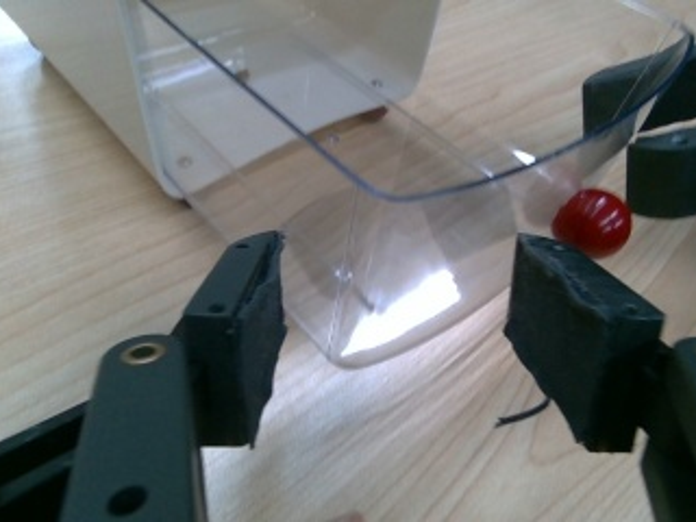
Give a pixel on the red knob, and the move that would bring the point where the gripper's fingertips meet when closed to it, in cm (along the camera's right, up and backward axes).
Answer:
[594, 220], offset (4.0, 1.0, 1.6)

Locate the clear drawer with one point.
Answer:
(401,218)

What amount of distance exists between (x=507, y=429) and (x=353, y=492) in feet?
0.160

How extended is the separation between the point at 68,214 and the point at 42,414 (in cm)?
7.3

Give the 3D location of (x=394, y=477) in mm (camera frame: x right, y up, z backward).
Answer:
(12, -57, -124)

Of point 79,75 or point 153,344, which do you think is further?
point 79,75

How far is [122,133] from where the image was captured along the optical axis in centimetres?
16.5

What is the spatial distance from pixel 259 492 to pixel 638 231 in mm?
180

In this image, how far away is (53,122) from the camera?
194 millimetres

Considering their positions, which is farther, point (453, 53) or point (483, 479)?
point (453, 53)

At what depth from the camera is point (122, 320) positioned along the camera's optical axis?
14.2cm

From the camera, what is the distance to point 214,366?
0.231 feet

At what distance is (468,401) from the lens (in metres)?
0.141

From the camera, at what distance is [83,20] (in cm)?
14.2

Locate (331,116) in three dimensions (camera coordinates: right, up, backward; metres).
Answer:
(-0.007, 0.066, -0.217)

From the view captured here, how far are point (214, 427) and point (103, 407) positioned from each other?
2.1 centimetres

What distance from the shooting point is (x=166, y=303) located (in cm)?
14.8

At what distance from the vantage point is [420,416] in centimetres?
13.6

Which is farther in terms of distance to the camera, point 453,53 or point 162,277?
point 453,53
